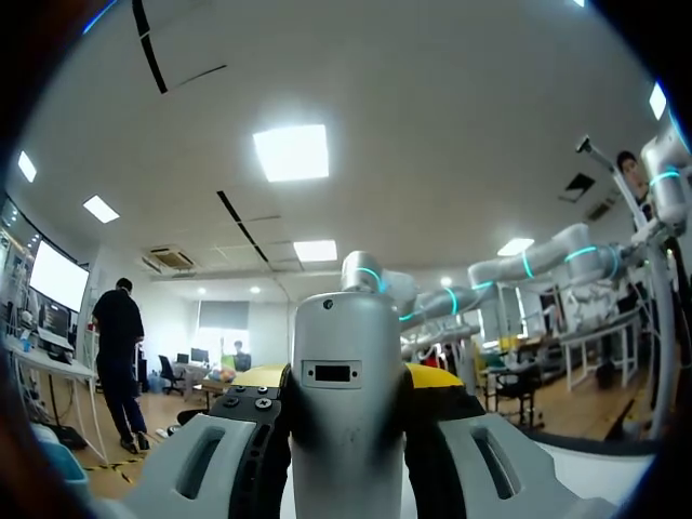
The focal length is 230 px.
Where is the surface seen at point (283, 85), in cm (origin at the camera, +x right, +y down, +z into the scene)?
(-46.9, -126.0, 116.5)

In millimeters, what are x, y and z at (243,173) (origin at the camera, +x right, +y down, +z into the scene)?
(-1027, -898, 1884)

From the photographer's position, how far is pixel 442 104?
52.89 inches

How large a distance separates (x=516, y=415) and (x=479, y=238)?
2.735 meters

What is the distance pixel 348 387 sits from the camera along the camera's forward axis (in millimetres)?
77

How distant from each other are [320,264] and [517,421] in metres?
3.690

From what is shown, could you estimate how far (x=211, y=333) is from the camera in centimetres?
441.4

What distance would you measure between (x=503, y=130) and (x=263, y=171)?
2287 millimetres

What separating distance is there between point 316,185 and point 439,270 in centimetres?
309.7

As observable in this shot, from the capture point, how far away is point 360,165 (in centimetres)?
199.0

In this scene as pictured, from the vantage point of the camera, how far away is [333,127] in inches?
61.75

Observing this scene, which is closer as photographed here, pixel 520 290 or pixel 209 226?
pixel 209 226

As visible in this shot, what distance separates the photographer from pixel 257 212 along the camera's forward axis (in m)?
2.456

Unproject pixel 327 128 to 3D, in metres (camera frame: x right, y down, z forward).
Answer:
(-0.194, -1.107, 1.571)

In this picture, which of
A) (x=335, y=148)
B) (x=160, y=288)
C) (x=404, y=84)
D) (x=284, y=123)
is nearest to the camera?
(x=404, y=84)

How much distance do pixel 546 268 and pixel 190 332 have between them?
6289mm

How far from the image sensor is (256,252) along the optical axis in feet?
10.975

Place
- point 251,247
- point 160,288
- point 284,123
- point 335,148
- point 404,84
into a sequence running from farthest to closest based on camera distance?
point 160,288 → point 251,247 → point 335,148 → point 284,123 → point 404,84

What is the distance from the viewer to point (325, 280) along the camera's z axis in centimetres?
432.1

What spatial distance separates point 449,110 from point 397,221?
163.0 centimetres

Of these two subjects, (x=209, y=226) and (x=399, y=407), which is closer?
(x=399, y=407)

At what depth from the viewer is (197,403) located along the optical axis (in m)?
2.943

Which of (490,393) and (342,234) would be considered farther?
(342,234)
